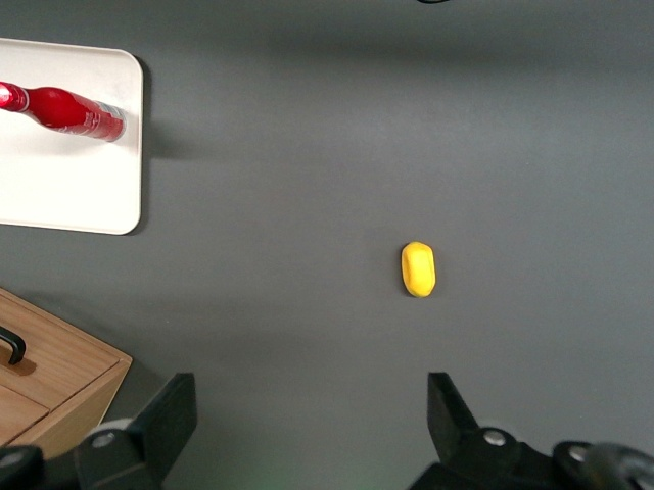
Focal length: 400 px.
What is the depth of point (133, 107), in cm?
57.3
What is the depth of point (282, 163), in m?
0.58
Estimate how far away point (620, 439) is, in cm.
64.9
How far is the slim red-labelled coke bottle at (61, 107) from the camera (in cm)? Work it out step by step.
Physical size ≈ 5.0 cm
Edges: (55, 130), (66, 91)
Size in the image = sqrt((66 - 55)^2 + (130 - 91)^2) = 41 px
Depth = focal length * physical size / size in the image = 400 * 5.0 / 41 = 48.8 cm
